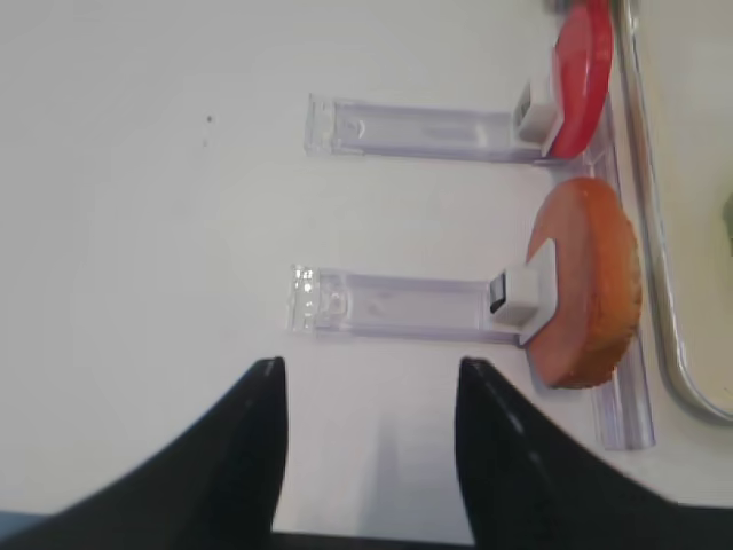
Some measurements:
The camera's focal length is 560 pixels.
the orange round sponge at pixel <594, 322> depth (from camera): 21 centimetres
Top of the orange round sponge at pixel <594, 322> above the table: 10 centimetres
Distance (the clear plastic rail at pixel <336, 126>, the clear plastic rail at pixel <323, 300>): 11 centimetres
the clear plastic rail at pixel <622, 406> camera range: 29 centimetres
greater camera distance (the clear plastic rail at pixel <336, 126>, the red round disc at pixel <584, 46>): the clear plastic rail
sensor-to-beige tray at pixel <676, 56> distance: 38 centimetres
